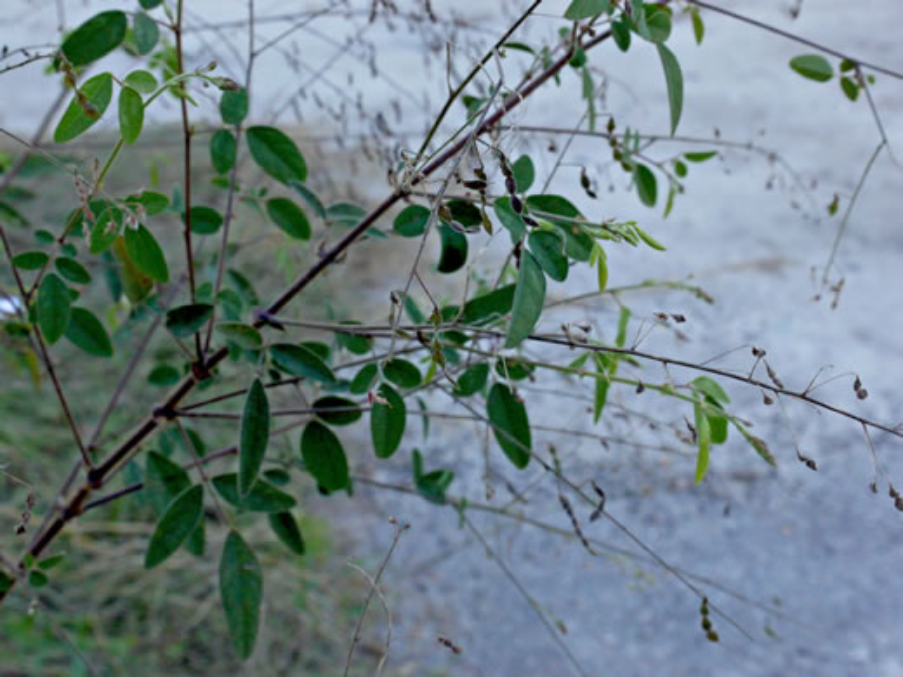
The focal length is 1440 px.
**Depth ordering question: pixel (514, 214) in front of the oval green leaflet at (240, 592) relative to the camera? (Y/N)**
Y.

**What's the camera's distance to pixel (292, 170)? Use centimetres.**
43.5cm.

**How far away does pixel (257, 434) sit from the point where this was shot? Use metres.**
0.413m.

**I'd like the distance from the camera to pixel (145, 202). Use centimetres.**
41.5cm.

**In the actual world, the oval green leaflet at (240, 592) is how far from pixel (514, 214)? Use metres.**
0.152m.

